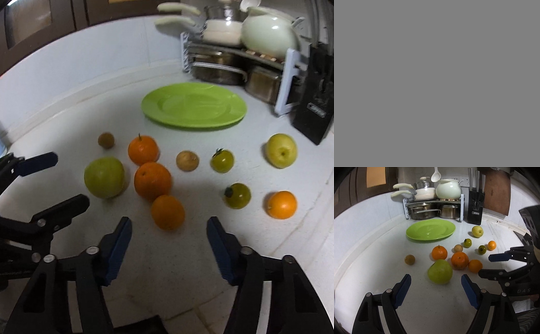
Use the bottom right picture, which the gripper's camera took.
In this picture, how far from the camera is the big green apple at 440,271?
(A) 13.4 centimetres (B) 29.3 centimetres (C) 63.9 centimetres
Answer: A
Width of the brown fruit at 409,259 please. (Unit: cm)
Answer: 2.9 centimetres.
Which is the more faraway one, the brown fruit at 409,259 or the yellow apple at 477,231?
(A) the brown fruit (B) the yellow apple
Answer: B
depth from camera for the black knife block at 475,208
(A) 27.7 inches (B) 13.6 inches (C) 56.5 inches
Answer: B
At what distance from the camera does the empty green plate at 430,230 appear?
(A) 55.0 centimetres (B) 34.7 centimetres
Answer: B
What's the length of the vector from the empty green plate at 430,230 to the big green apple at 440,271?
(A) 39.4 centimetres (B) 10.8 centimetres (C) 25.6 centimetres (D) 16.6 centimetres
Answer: C
